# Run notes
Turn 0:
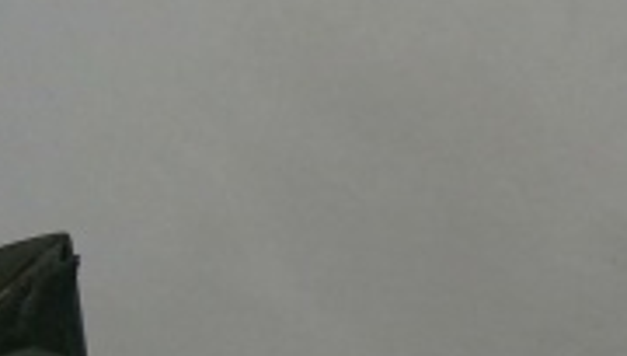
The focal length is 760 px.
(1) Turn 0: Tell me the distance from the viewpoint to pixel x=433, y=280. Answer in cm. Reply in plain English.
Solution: That's 18.0 cm.
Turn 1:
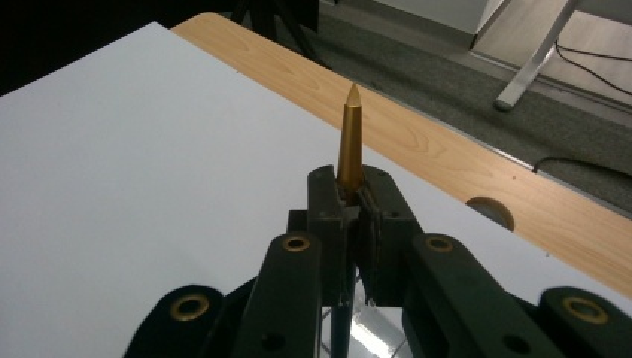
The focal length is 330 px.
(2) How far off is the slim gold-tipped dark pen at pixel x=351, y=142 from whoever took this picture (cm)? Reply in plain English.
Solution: It's about 9.4 cm away.
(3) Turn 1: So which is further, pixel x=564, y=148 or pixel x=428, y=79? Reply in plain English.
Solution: Pixel x=428, y=79 is deeper.
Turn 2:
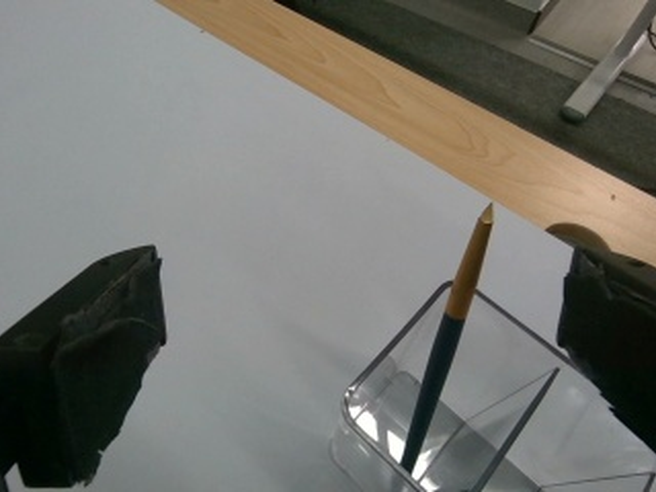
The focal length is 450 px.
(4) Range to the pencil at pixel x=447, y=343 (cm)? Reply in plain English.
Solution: It's 15.2 cm away.
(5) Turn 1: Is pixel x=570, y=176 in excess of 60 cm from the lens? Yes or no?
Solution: Yes
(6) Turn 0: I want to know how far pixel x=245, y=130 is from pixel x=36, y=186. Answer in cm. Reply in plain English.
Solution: Close to 5.4 cm.
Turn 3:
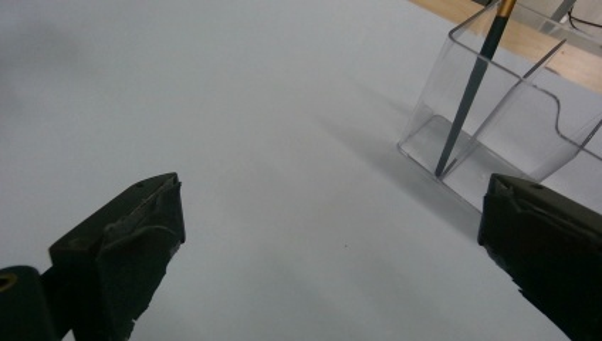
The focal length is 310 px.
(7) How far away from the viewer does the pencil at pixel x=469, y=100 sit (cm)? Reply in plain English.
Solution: 17.4 cm from the camera.
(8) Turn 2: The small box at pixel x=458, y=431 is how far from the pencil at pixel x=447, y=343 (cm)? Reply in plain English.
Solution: Roughly 9.2 cm.
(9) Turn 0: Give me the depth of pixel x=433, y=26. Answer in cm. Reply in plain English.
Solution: 22.8 cm or so.
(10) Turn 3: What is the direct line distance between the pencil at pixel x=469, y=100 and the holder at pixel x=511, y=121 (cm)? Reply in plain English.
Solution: Estimated: 2.4 cm.
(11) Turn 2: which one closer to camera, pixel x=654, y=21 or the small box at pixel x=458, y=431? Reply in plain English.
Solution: The small box at pixel x=458, y=431, it seems.
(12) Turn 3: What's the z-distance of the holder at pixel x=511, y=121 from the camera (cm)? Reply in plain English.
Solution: The camera is 16.5 cm from the holder at pixel x=511, y=121.
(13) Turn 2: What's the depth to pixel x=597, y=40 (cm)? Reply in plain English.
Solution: Around 146.5 cm.
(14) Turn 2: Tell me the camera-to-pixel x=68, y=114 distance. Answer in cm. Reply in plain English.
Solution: Approximately 32.7 cm.
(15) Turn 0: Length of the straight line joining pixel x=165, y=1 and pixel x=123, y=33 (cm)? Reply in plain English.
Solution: That's roughly 1.7 cm.
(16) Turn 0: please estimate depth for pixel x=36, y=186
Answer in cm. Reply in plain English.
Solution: 19.5 cm or so.
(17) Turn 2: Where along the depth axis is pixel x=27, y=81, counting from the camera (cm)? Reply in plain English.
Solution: The camera is 34.4 cm from pixel x=27, y=81.
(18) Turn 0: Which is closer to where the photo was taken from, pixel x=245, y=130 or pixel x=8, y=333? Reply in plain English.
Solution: Pixel x=8, y=333.
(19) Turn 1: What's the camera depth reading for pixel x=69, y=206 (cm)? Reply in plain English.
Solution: It's roughly 31.6 cm from the lens.
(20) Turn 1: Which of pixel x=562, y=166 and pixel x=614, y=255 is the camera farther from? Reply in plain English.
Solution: It would be pixel x=562, y=166.
